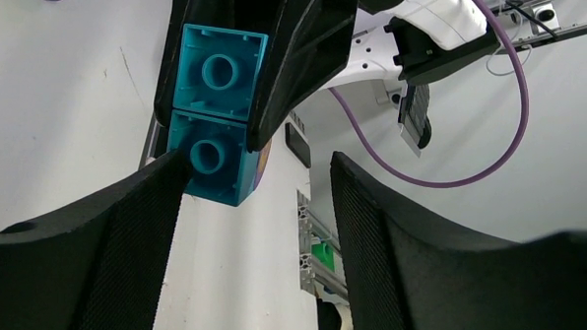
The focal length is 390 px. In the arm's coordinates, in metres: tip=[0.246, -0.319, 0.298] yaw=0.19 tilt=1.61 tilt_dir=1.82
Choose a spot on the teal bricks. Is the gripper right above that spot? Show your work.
Teal bricks: pixel (216, 118)
Spot straight below the gripper: (255, 156)
Offset right in the image ≈ -0.023 m
Offset up in the image ≈ 0.001 m
Image right, in the arm's axes = (cos(yaw), sin(yaw)) = (cos(0.19), sin(0.19)) = (0.982, 0.189)
Image up, in the arm's axes = (-sin(yaw), cos(yaw)) = (-0.189, 0.982)
Move = offset right · image right + offset up · image up = -0.023 · (0.982, 0.189) + 0.001 · (-0.189, 0.982) = (-0.023, -0.003) m
Target = tip + move = (0.246, -0.319) + (-0.023, -0.003) = (0.223, -0.322) m
Length of the move = √((-0.023)² + (-0.003)²) = 0.023 m
Lined up (within 0.02 m)? 0.023 ≥ 0.02, so no
